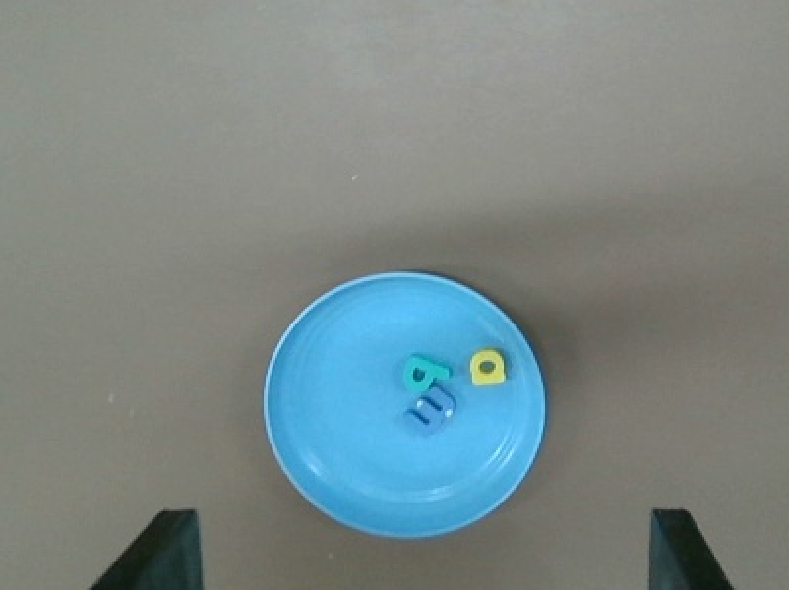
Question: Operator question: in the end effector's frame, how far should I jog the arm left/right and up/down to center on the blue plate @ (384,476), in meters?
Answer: 0.058 meters to the left, 0.149 meters down

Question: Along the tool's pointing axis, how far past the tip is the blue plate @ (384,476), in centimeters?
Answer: 38.8 centimeters

